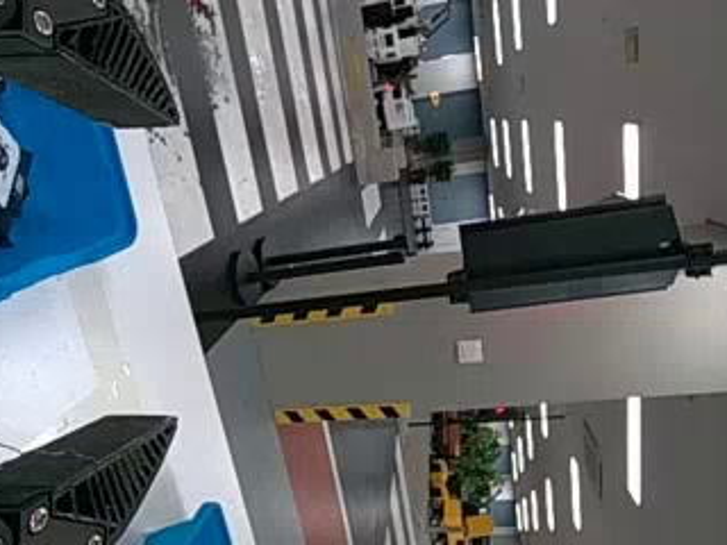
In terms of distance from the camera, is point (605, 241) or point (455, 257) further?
point (455, 257)

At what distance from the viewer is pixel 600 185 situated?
485.3 cm

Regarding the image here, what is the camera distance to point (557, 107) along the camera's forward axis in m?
6.04

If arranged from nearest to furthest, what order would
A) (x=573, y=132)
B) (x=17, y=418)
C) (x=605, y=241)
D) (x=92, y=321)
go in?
1. (x=17, y=418)
2. (x=92, y=321)
3. (x=605, y=241)
4. (x=573, y=132)

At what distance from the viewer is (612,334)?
2.46 m

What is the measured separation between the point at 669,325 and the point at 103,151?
263.7 cm

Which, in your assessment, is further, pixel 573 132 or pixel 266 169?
pixel 573 132

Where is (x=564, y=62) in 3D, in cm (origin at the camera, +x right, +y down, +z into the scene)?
(231.6, -242.5, 564.7)

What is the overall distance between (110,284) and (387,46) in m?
9.44

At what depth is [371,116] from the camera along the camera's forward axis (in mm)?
7432

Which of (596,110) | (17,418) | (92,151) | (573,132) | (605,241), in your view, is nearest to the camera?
(17,418)

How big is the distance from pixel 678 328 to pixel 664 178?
1.64 m

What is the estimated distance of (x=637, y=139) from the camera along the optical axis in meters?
3.92

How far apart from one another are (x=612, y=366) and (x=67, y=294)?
260.4 cm

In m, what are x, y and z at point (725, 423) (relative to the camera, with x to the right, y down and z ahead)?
(2.283, 0.954, 3.099)

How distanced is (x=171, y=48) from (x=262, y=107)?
3.735ft

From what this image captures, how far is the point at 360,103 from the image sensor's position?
23.772ft

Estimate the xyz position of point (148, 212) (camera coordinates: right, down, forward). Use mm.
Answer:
(-274, -77, 622)

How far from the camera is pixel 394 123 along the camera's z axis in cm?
930.7

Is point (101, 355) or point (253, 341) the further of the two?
point (253, 341)

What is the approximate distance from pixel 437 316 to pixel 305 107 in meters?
2.73

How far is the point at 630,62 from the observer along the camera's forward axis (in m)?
3.92

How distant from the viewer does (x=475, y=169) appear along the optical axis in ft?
34.33
